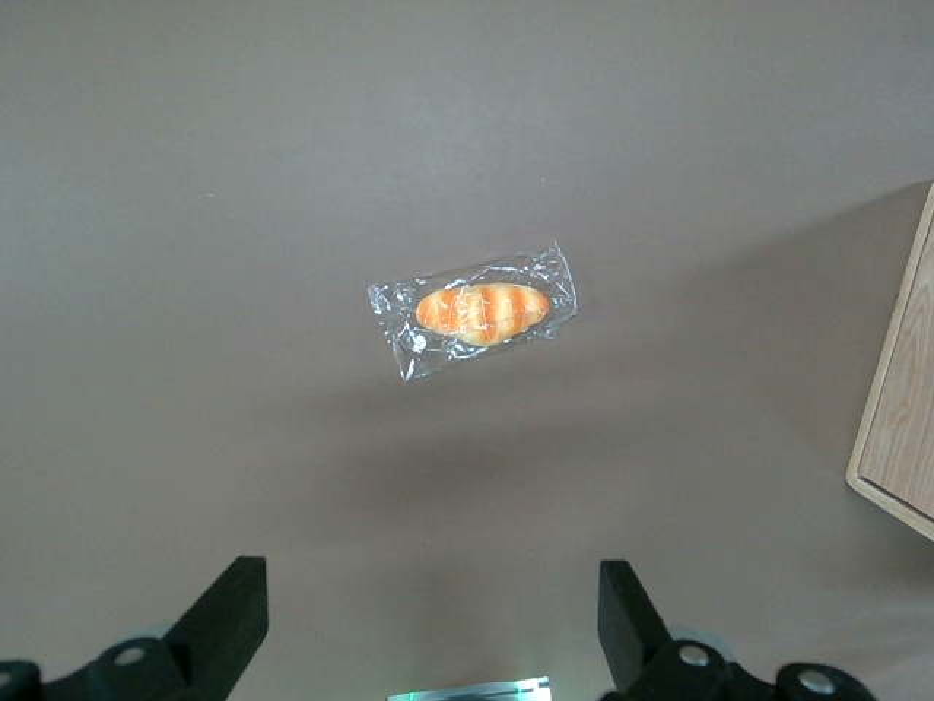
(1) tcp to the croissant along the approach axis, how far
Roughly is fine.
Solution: 16 in.
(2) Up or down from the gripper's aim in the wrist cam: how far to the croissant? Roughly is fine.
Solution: Up: 1 in.
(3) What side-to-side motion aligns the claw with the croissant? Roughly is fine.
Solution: Right: 1 in.
